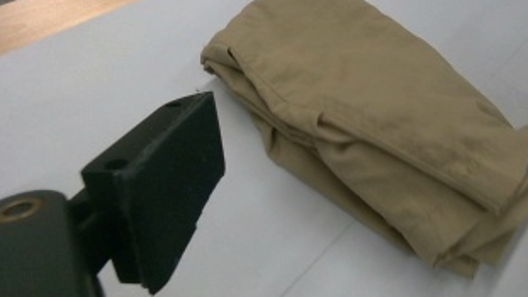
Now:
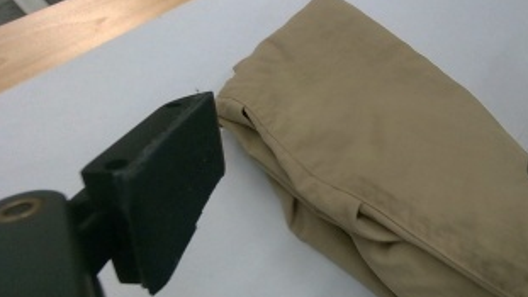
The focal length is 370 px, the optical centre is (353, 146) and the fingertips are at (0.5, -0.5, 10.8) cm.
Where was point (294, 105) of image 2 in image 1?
[273, 51]
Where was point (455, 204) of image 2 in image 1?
[400, 110]
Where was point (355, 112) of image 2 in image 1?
[326, 58]
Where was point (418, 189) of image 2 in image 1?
[371, 102]
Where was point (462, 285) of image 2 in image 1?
[404, 172]
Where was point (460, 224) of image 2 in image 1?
[401, 120]
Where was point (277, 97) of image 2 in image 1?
[259, 44]
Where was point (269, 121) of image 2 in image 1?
[250, 59]
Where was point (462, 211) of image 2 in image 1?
[403, 111]
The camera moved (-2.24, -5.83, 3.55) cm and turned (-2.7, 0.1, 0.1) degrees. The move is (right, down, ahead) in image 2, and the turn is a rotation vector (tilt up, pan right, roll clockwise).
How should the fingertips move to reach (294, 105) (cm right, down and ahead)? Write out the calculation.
Match in image 1: (273, 51)
Lens distortion: small
Corrected for the turn = (273, 51) rotated by (2.7, -0.1, -0.1) degrees = (271, 32)
Shift in y = 32 - 105 = -73 px
Pixels from centre = 32 - 146 = -114 px
Depth = (focal length · move down - pixels from centre · move ahead) / shift = (370 · (-5.83) - (-114) · 3.55) / (-73) = (-2157.1 - (-404.7)) / (-73) = -1752.4 / (-73) = 24.0 cm
Right of the camera = (x - centre x) · depth / focal length = (294 - 353) · 24.0 / 370 = -3.8 cm
Down from the camera = (y - centre y) · depth / focal length = (105 - 146) · 24.0 / 370 = -2.7 cm
Offset = (right, down, depth) - fingertips = (-3.8, -2.7, 24.0) - (0.5, -0.5, 10.8) = (-4.3, -2.2, 13.2) cm
Would closing now pinch that exact spot? no
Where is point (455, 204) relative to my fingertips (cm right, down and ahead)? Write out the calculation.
Match in image 1: (400, 110)
Lens distortion: small
Corrected for the turn = (400, 110) rotated by (2.7, -0.1, -0.1) degrees = (400, 92)
Shift in y = 92 - 204 = -112 px
Pixels from centre = 92 - 146 = -54 px
Depth = (focal length · move down - pixels from centre · move ahead) / shift = (370 · (-5.83) - (-54) · 3.55) / (-112) = (-2157.1 - (-191.7)) / (-112) = -1965.4 / (-112) = 17.5 cm
Right of the camera = (x - centre x) · depth / focal length = (455 - 353) · 17.5 / 370 = 4.8 cm
Down from the camera = (y - centre y) · depth / focal length = (204 - 146) · 17.5 / 370 = 2.7 cm
Offset = (right, down, depth) - fingertips = (4.8, 2.7, 17.5) - (0.5, -0.5, 10.8) = (4.3, 3.2, 6.7) cm
Would closing now pinch that exact spot? no
